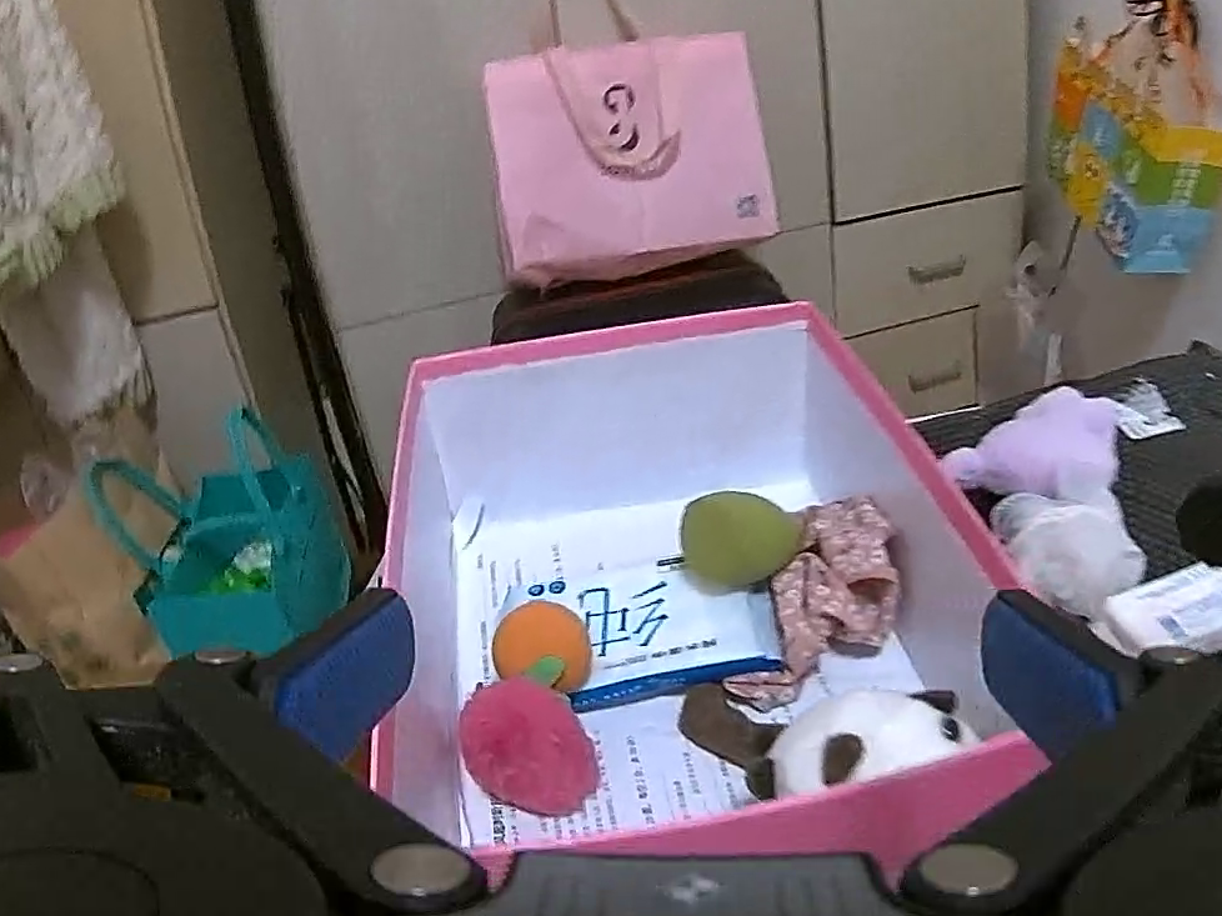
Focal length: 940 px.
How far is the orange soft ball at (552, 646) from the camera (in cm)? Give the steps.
Physical span ≈ 3.9 cm
Opposite edges: (495, 631), (591, 656)
Apparent span = √((591 - 495)² + (656 - 631)²) = 99 px
Depth = focal length · physical span / apparent span = 940 · 3.9 / 99 = 37.0 cm
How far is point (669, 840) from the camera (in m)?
0.212
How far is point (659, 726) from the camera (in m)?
0.373
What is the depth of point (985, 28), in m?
1.250
